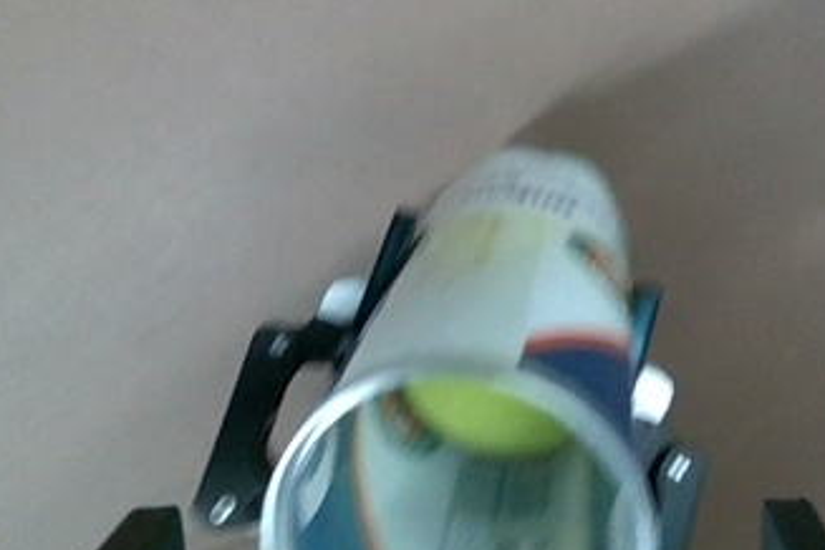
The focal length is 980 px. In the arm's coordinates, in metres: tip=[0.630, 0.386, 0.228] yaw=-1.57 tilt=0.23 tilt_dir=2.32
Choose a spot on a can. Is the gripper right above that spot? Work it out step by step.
Can: at (460, 523)
Where the gripper would land: (604, 162)
Gap right in the picture: about -0.013 m
Gap up in the picture: about -0.029 m
Picture right, in the arm's axes = (cos(yaw), sin(yaw)) = (cos(-1.57), sin(-1.57)) = (0.001, -1.000)
Picture up, in the arm's axes = (-sin(yaw), cos(yaw)) = (1.000, 0.001)
Move = gap right * picture right + gap up * picture up = -0.013 * (0.001, -1.000) + (-0.029) * (1.000, 0.001) = (-0.029, 0.013) m
New position = tip + move = (0.630, 0.386) + (-0.029, 0.013) = (0.601, 0.399) m
Distance to move = sqrt((-0.029)^2 + 0.013^2) = 0.032 m
Lined up (within 0.02 m)? 0.032 >= 0.02, so no
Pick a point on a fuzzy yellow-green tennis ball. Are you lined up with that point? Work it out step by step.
Fuzzy yellow-green tennis ball: at (470, 412)
Where the gripper would land: (604, 162)
Gap right in the picture: about -0.013 m
Gap up in the picture: about -0.010 m
Picture right, in the arm's axes = (cos(yaw), sin(yaw)) = (cos(-1.57), sin(-1.57)) = (0.001, -1.000)
Picture up, in the arm's axes = (-sin(yaw), cos(yaw)) = (1.000, 0.001)
Move = gap right * picture right + gap up * picture up = -0.013 * (0.001, -1.000) + (-0.010) * (1.000, 0.001) = (-0.010, 0.013) m
New position = tip + move = (0.630, 0.386) + (-0.010, 0.013) = (0.620, 0.399) m
Distance to move = sqrt((-0.010)^2 + 0.013^2) = 0.016 m
Lined up (within 0.02 m)? 0.016 < 0.02, so yes
